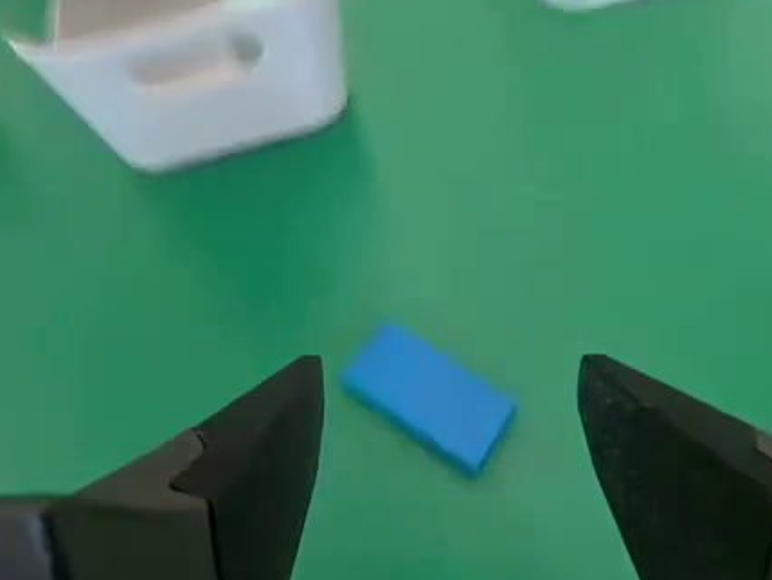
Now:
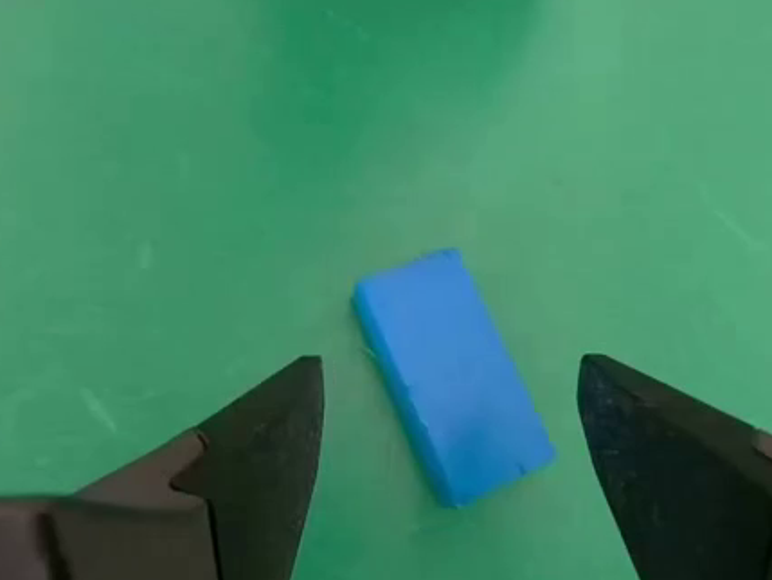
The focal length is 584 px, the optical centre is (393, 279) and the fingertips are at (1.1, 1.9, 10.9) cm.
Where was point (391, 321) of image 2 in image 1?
[367, 378]
